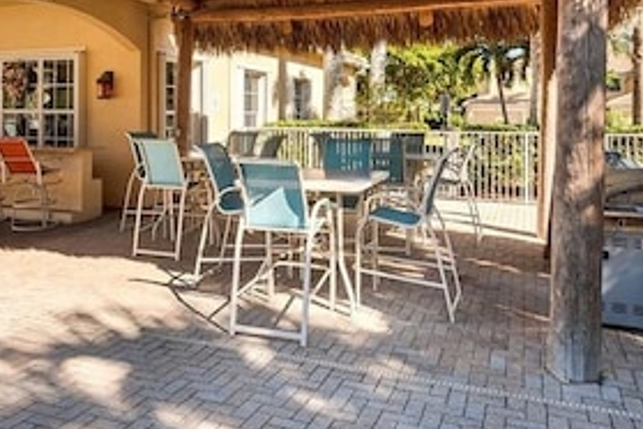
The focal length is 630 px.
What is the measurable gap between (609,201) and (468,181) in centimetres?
660

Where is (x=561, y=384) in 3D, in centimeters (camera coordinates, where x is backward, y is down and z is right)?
(-413, 99, 143)

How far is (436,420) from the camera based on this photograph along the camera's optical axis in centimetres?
360

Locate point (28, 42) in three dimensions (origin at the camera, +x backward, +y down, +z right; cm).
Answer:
(-1036, -299, -511)

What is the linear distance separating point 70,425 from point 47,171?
6.90m

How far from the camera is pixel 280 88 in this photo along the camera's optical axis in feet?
54.5

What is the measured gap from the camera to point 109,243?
7.88 metres

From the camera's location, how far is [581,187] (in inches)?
159

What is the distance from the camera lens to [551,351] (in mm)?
4285

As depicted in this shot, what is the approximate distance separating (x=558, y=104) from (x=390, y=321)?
2121 mm

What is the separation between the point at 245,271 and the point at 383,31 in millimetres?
5056

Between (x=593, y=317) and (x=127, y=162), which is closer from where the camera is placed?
(x=593, y=317)

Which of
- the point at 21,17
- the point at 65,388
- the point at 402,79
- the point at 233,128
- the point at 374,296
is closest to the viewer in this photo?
the point at 65,388

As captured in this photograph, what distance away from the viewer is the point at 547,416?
3706 mm

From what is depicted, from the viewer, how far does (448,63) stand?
21.5m

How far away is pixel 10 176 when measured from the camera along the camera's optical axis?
928 centimetres

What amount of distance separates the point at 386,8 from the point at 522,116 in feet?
108

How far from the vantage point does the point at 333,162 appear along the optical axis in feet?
24.7

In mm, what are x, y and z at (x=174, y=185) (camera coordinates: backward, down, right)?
(-6884, -336, -1635)

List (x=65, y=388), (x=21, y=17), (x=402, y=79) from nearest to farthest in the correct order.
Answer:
(x=65, y=388) < (x=21, y=17) < (x=402, y=79)

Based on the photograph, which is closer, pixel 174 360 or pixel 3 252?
pixel 174 360

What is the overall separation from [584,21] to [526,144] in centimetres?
844

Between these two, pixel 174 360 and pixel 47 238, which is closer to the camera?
pixel 174 360
